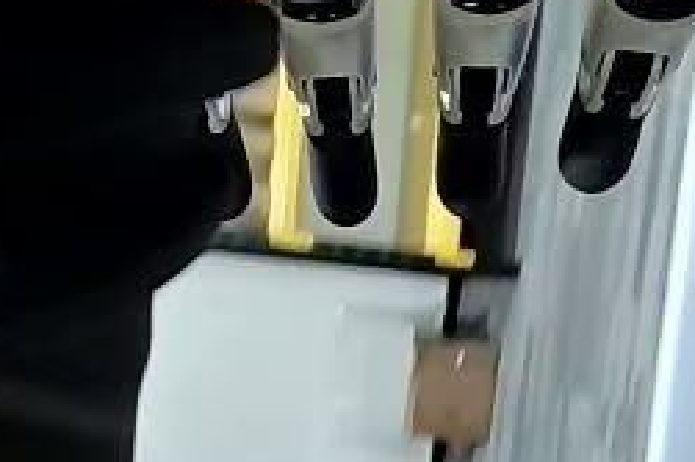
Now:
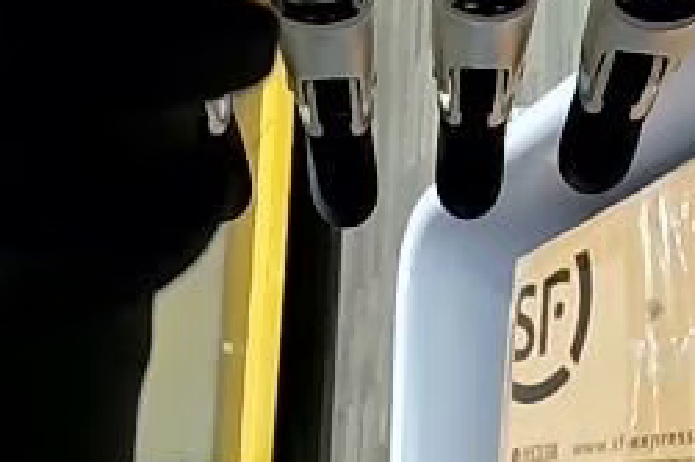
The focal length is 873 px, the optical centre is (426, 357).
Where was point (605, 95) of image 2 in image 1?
on the gripper
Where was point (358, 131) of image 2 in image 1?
on the gripper
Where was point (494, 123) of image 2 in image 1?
on the gripper
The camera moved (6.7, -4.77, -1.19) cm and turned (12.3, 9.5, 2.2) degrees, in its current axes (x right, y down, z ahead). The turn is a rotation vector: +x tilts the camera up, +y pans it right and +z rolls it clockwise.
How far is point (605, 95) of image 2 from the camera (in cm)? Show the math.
Same point in image 1: it moves with the camera, so can't triangulate
Depth by eye ≈ 14.6 cm
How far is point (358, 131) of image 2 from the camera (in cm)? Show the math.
Same point in image 1: it moves with the camera, so can't triangulate
Depth by eye ≈ 16.1 cm
